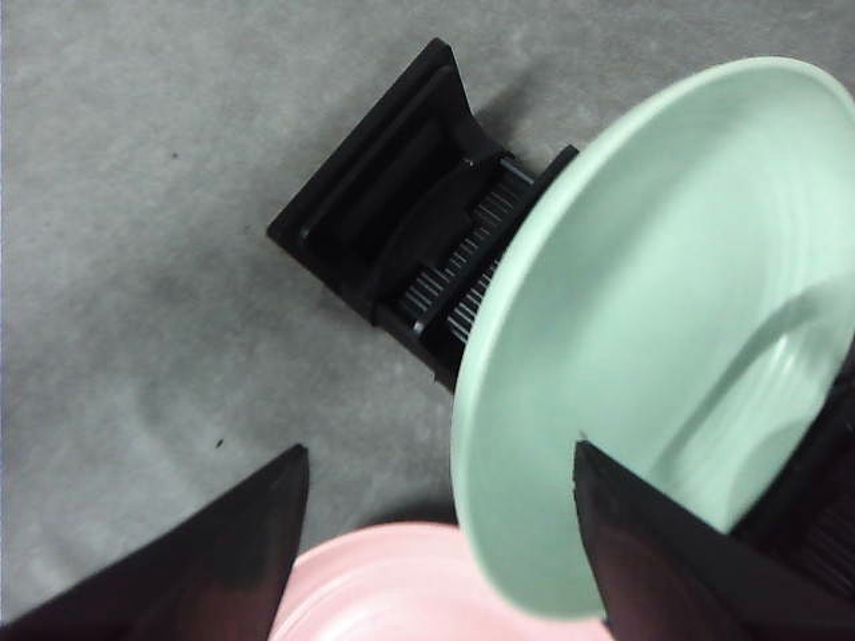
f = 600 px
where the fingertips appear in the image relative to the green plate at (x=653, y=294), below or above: below
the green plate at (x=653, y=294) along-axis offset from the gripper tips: 98mm
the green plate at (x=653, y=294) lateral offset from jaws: right by 76mm
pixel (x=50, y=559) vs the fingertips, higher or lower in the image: lower
